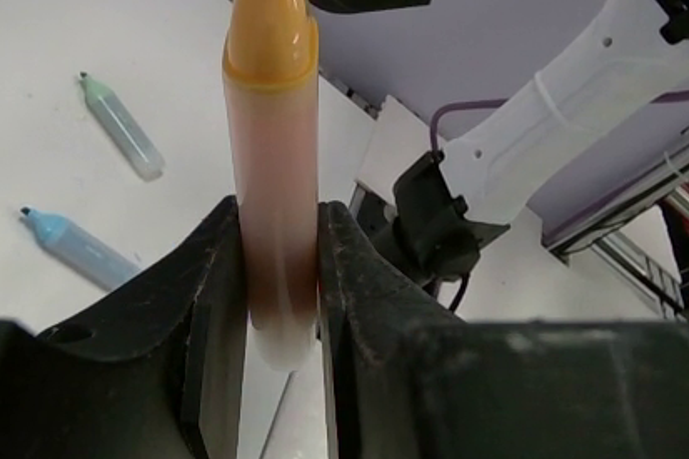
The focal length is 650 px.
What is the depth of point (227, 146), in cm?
59.6
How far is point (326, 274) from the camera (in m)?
0.099
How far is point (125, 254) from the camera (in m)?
0.461
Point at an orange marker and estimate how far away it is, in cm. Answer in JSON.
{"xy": [274, 39], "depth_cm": 9.4}
